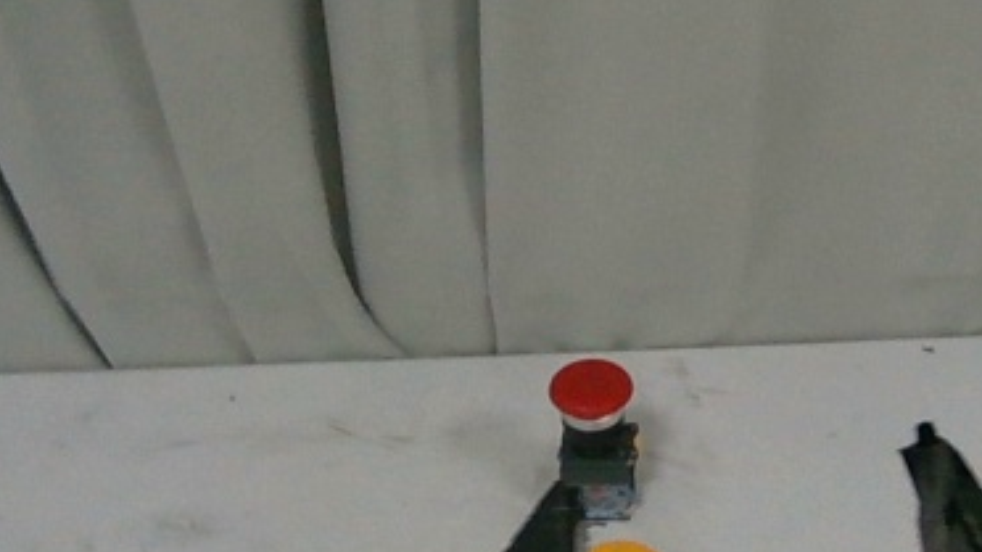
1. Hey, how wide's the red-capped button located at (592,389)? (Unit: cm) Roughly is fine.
Something like 4 centimeters.
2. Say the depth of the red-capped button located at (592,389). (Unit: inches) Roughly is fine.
About 19 inches from the camera.
